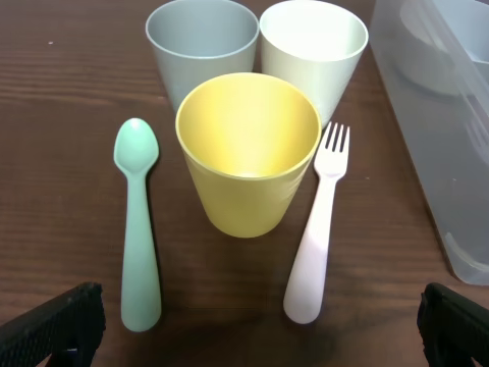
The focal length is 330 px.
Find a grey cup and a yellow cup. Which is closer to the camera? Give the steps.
Grey cup: at (201, 31), depth ≈ 25.1 cm
Yellow cup: at (249, 118), depth ≈ 20.8 cm
Compare the depths: 20.8 < 25.1
Closer to the camera: yellow cup
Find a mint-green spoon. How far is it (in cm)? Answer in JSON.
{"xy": [136, 146], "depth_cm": 24.9}
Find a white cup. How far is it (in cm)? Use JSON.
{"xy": [314, 40], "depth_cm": 26.0}
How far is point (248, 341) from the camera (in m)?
0.19
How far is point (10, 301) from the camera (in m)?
0.19
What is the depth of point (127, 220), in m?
0.22
